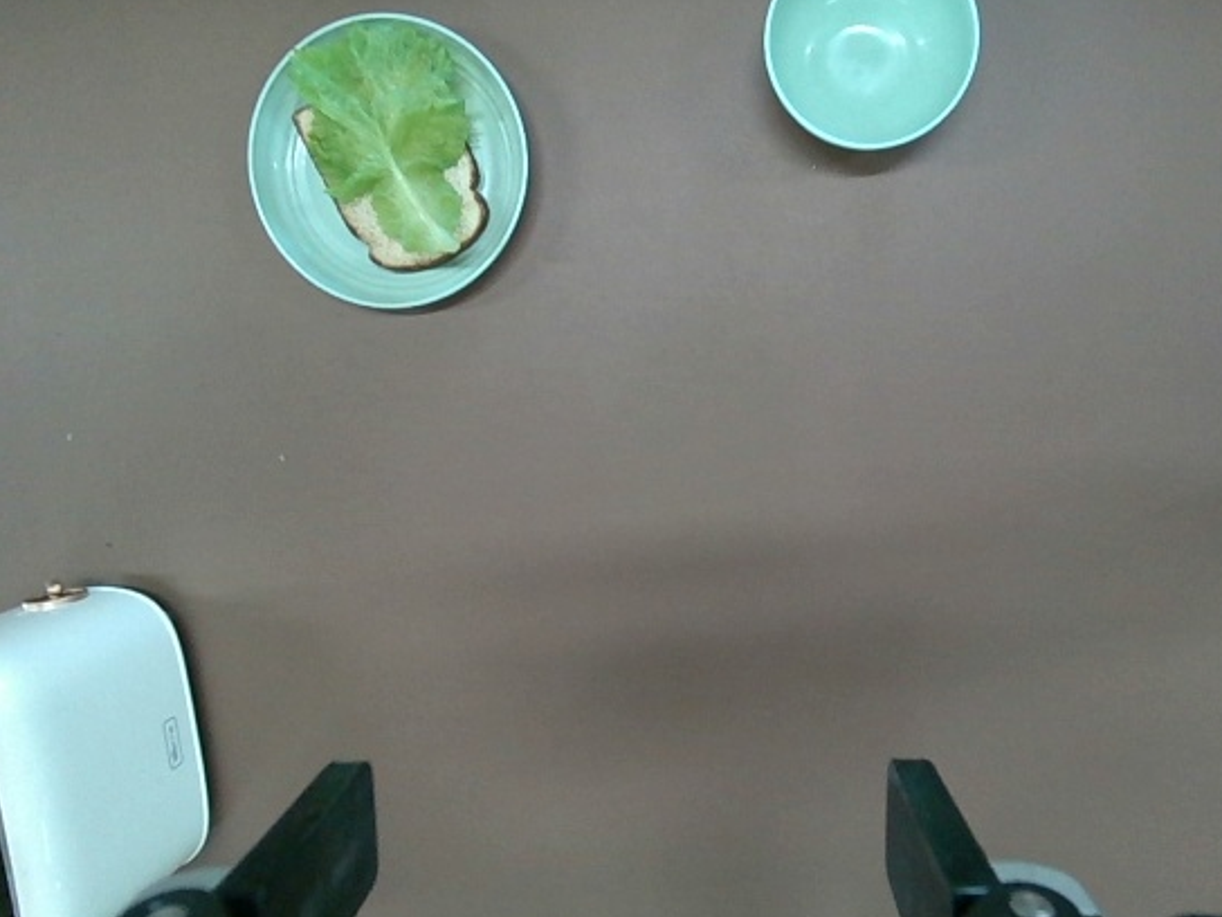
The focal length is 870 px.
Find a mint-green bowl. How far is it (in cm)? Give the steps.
Location: (872, 19)
Endpoints: (764, 38), (978, 38)
Size in the image = 978 - 764 = 214 px
Real size ≈ 13.5 cm
Depth = focal length * real size / size in the image = 870 * 13.5 / 214 = 54.9 cm
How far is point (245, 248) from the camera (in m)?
0.639
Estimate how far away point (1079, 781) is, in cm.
65.4
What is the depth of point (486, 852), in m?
0.690
